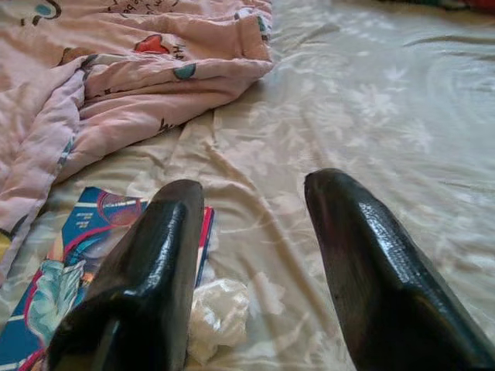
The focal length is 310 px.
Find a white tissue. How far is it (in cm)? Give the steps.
Location: (220, 301)
Opposite edges: (215, 353), (222, 279)
Span in the image = sqrt((222 - 215)^2 + (353 - 279)^2) = 74 px
Real span: about 6.4 cm
Depth = focal length * real span / span in the image = 310 * 6.4 / 74 = 26.8 cm
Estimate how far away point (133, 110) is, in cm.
42.3
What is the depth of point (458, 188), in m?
0.408
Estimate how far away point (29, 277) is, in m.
0.292
